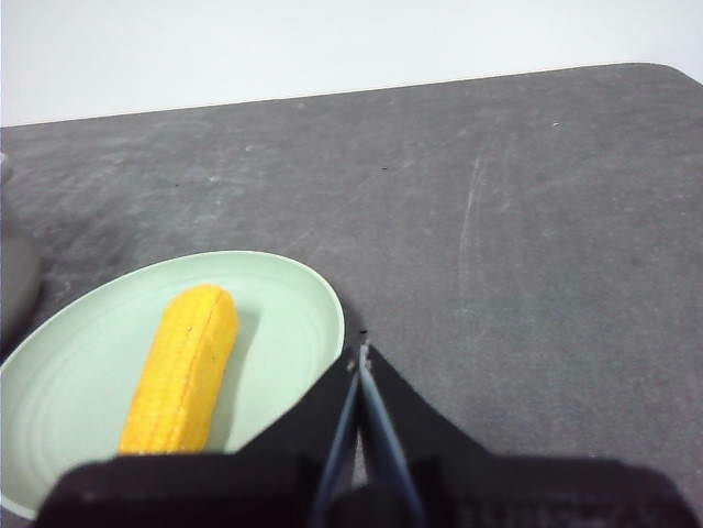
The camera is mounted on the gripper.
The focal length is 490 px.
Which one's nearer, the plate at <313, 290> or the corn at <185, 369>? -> corn
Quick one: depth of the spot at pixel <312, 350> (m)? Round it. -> 0.30
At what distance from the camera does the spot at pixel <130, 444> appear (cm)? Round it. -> 22
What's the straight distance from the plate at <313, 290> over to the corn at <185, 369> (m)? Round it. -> 0.10
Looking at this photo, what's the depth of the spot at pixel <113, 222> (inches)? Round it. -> 19
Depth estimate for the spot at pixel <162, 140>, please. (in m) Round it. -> 0.68
